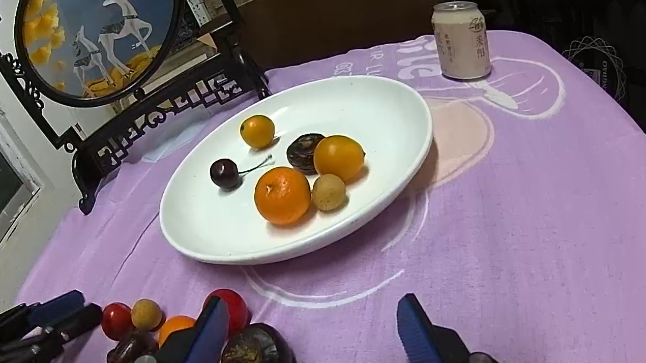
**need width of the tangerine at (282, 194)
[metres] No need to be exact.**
0.04 m.

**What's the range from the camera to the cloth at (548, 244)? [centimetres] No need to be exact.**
15 cm.

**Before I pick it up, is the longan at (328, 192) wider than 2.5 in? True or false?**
False.

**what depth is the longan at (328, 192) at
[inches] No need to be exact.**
8 in.

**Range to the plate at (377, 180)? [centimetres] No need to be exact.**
23 cm.

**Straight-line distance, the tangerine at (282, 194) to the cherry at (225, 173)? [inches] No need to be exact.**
4 in.

